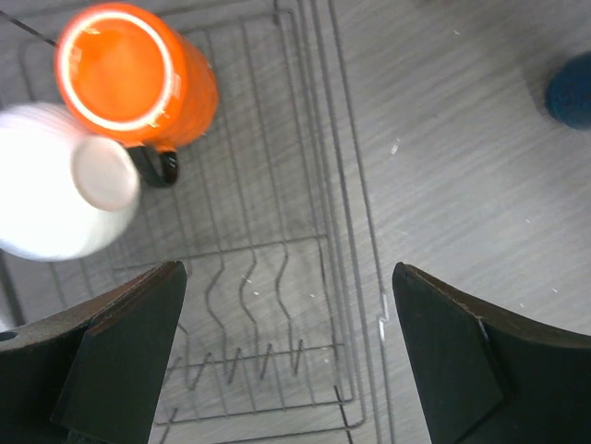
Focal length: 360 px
### Depth to the small dark-blue cup, please. Measure in millimeters. Answer in a sentence.
The camera sees the small dark-blue cup at a depth of 289 mm.

### how far in front of the tool tip is the orange mug, along the approach
Measure in millimeters. Answer in a sentence.
Ignoring sideways offset, the orange mug is ahead of the fingertips along the gripper's axis by 131 mm.

### Which way, and how far, should the hand shift sideways to be centered on the orange mug in millimeters? Answer in a sentence.
Compared with the fingertips, the orange mug sits off to the side by 96 mm left.

### Sideways adjustment for the small dark-blue cup in millimeters? Answer in a sentence.
The left-right offset of the small dark-blue cup with respect to the end effector is 225 mm right.

